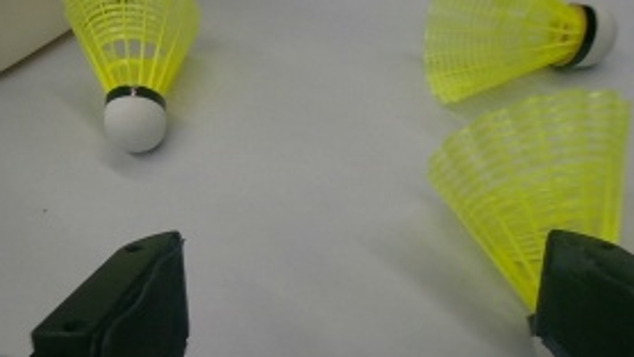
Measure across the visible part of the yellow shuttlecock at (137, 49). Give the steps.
Physical size ≈ 5.5 cm
Opposite edges: (93, 65), (196, 29)
Size in pixels = √((196 − 93)² + (65 − 29)²) = 109 px
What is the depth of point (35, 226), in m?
0.210
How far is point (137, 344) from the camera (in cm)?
7.3
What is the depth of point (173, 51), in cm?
23.6
